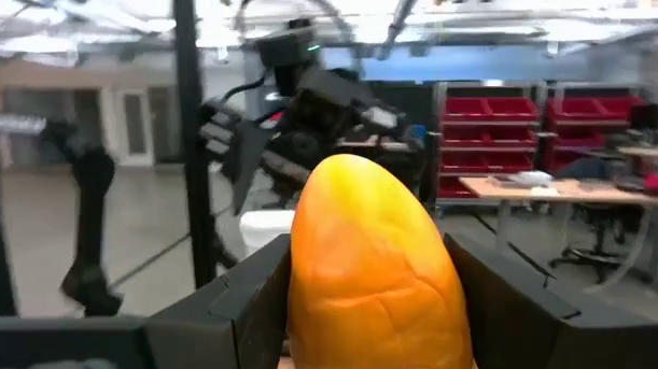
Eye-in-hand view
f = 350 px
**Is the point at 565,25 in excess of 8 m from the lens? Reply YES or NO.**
NO

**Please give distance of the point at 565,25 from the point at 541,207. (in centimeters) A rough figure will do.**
It's about 228 cm.

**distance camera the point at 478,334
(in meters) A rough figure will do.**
That's 0.08 m.

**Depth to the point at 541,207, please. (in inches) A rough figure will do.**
The point at 541,207 sits about 168 in away.

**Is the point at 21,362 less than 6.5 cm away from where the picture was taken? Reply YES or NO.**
YES

